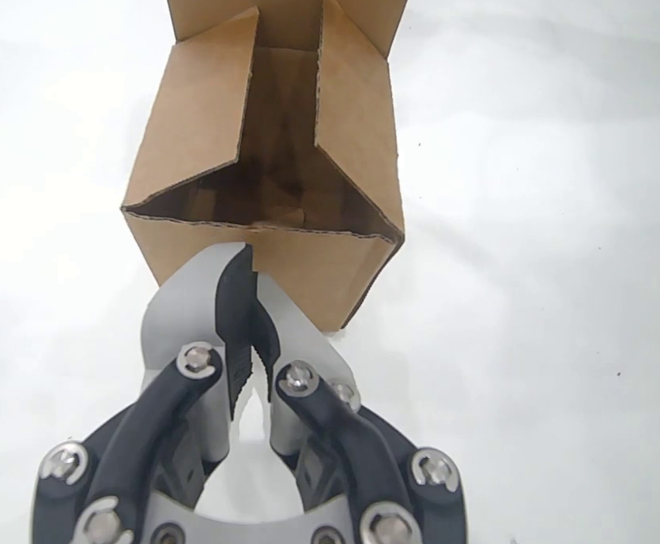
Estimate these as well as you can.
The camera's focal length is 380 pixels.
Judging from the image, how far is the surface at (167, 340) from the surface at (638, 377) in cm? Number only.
21.5
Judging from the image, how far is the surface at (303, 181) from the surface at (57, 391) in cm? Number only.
15.7
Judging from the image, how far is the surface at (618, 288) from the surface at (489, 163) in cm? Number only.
9.3
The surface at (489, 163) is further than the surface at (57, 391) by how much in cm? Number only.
9.5
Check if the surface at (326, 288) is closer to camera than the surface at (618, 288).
yes
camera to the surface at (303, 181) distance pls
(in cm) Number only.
20.1
